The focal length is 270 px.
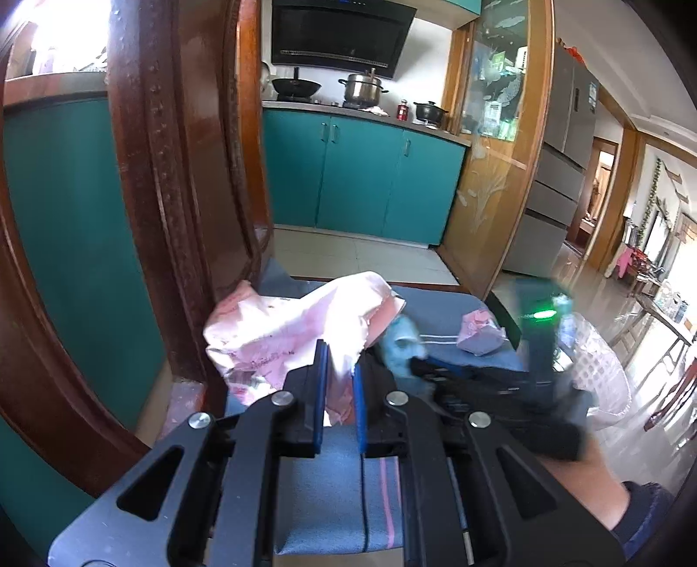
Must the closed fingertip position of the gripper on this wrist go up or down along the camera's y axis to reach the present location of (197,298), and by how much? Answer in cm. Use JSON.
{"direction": "up", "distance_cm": 2.3}

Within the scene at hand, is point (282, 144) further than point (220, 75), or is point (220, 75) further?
point (282, 144)

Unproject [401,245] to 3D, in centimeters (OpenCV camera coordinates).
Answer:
(42.5, -23.8, 174.7)

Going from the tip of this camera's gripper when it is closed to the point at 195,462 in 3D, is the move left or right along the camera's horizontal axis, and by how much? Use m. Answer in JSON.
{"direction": "left", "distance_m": 0.035}

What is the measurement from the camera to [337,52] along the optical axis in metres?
1.348

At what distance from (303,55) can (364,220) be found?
1275 mm

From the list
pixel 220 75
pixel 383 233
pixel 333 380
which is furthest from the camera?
pixel 383 233

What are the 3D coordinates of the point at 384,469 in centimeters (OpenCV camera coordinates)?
(4.5, 18.0, 20.7)

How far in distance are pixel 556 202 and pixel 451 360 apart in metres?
1.873

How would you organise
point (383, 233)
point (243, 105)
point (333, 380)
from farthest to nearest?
point (383, 233) > point (243, 105) > point (333, 380)

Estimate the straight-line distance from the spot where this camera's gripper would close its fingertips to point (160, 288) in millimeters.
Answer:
112

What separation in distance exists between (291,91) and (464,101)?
3.900 ft

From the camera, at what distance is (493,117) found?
1.133m

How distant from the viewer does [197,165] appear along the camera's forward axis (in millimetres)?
165

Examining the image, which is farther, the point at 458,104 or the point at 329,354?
the point at 458,104

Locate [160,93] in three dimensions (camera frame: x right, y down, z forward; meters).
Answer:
(-0.104, -0.110, 0.102)

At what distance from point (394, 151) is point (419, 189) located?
284mm

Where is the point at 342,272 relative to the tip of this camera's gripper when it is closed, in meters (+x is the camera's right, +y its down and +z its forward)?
(0.025, -0.081, 1.227)

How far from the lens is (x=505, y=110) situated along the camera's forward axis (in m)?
1.005

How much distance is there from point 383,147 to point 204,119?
4.694ft

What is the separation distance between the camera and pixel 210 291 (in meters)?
0.191

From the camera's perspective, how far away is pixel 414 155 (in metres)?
1.419

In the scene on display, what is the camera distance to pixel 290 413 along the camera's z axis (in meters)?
0.073

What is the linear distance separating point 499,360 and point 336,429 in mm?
265

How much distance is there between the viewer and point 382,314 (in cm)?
13.2

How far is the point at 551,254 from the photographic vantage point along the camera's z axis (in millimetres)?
1613
